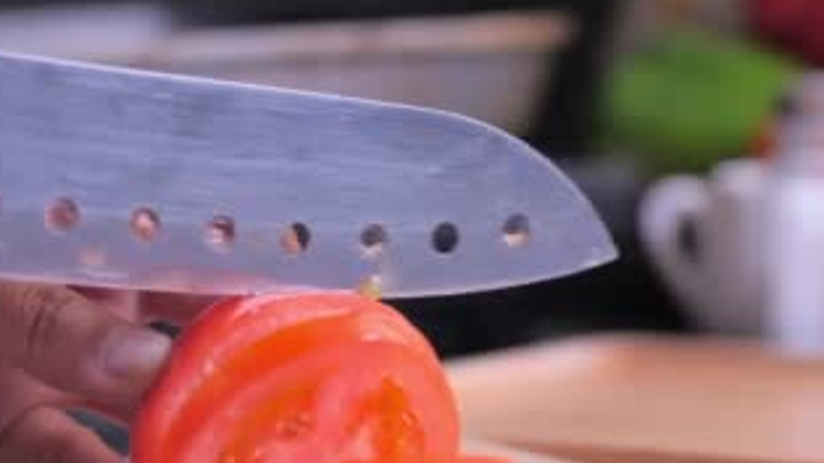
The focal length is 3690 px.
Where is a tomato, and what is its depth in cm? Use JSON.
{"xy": [306, 432], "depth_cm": 82.0}
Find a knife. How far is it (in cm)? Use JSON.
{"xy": [217, 190], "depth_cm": 83.6}
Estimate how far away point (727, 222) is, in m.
1.28
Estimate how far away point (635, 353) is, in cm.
120.8
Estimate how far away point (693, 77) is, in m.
1.51
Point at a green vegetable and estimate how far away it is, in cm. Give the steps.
Location: (691, 101)
Opposite edges: (601, 127), (796, 67)
Apparent size = √((796 − 601)² + (127 − 67)²) = 204 px
Physical size ≈ 8.3 cm
Depth = focal length × physical size ÷ apparent size = 3690 × 8.3 ÷ 204 = 150.1 cm
